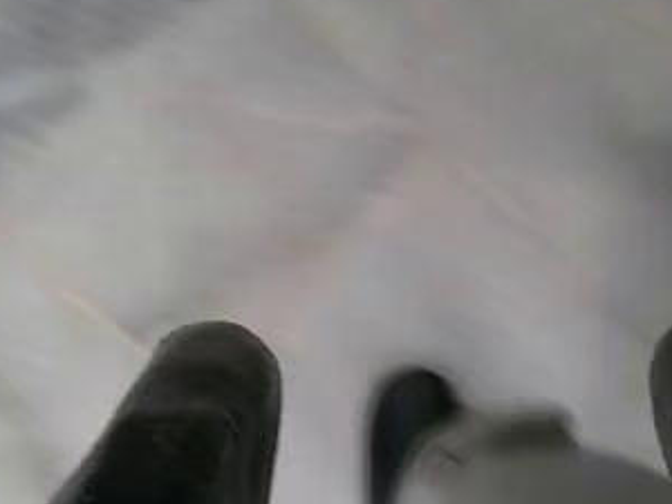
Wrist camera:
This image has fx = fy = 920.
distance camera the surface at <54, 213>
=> approximately 657 mm
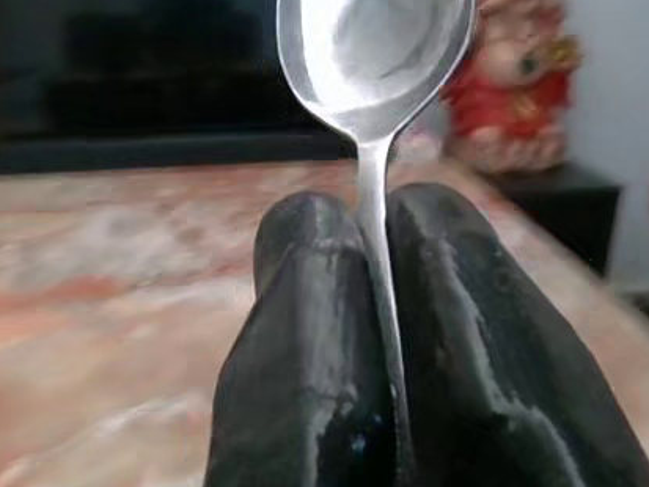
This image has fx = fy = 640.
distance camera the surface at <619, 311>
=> approximately 488 mm
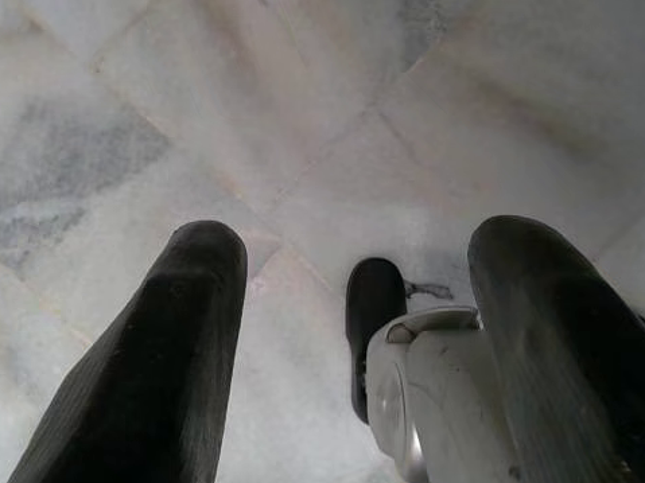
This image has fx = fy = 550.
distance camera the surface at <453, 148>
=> approximately 650 mm
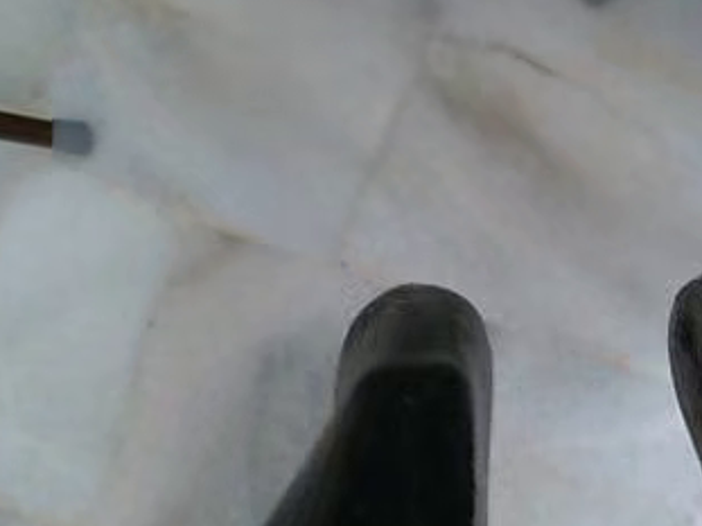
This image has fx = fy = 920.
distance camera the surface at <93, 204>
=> approximately 754 mm
